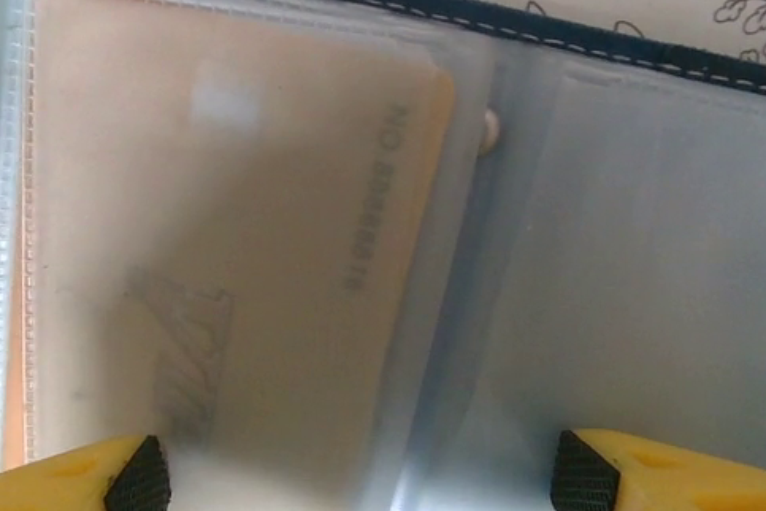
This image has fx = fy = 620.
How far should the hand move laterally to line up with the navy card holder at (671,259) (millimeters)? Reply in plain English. Measured sideways from the fingers, the position of the navy card holder at (671,259) is 41 mm to the right.
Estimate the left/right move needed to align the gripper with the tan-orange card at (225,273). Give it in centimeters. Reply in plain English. The left/right displacement of the tan-orange card at (225,273) relative to the tool tip is 1.9 cm to the left.
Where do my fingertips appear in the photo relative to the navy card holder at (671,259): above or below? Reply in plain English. In the photo, the fingertips are below the navy card holder at (671,259).
